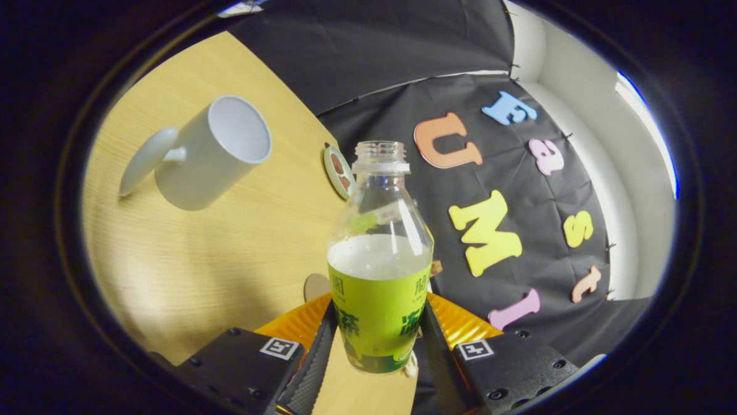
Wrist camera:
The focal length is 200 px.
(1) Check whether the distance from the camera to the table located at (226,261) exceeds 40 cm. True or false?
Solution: False.
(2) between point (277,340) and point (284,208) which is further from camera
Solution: point (284,208)
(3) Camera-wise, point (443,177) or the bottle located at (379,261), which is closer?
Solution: bottle located at (379,261)
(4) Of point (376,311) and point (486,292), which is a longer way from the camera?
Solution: point (486,292)
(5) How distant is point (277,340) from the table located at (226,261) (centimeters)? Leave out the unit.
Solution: 15.8
